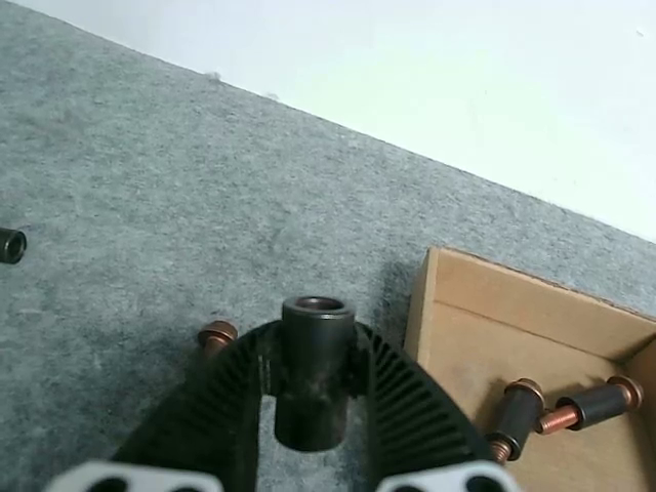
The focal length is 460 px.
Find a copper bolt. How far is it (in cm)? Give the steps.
Location: (217, 333)
Edges: (201, 346), (230, 325)
Size in the image = sqrt((230 - 201)**2 + (346 - 325)**2) = 36 px
Real size ~ 1.8 cm
Depth = focal length * real size / size in the image = 460 * 1.8 / 36 = 23.0 cm
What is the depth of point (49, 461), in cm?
17.8
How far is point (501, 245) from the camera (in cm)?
36.8
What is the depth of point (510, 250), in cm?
36.5
